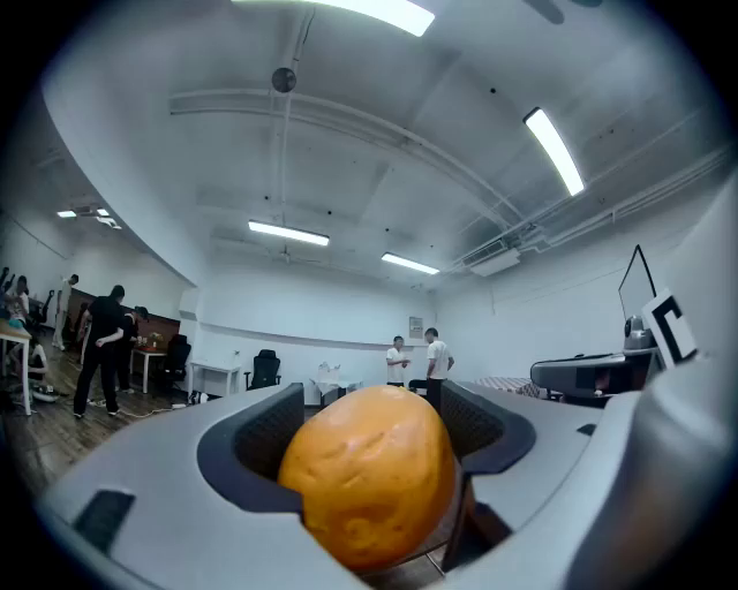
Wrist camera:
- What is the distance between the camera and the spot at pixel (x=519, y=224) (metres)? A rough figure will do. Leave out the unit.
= 2.34
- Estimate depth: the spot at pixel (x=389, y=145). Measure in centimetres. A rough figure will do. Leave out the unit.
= 177
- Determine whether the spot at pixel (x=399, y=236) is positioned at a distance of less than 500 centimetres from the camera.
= yes
